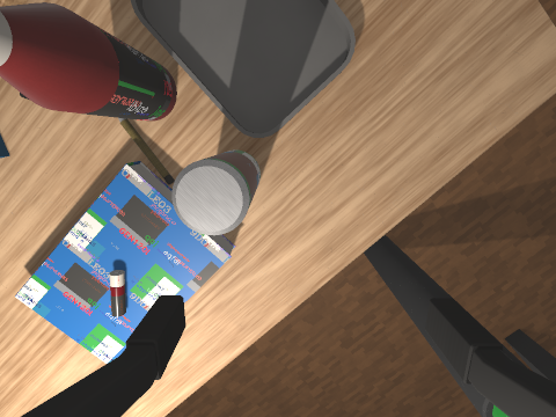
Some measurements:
Prompt: In the actual world, the battery near <117, 293> is how far from the surface at <525, 226>? Roughly is fine. Tell me briefly.
Response: 1193 mm or so.

Prompt: In the actual world, the bottle near <48, 57> is how far from the surface at <417, 0>? Roughly is fine. Tell me briefly.
Response: 312 mm or so.

Prompt: In the actual world, the can near <216, 191> is how far from the pen near <146, 151>? Roughly is fine. Tell me briefly.
Response: 161 mm or so.

Prompt: In the actual world, the book near <131, 246> is how far from the tray near <254, 52>? Roughly is fine. Tell me briefly.
Response: 239 mm or so.

Prompt: In the actual world, the surface at <320, 304> is how far from the surface at <273, 385>? Roughly is fine. Tell me briefly.
Response: 393 mm or so.

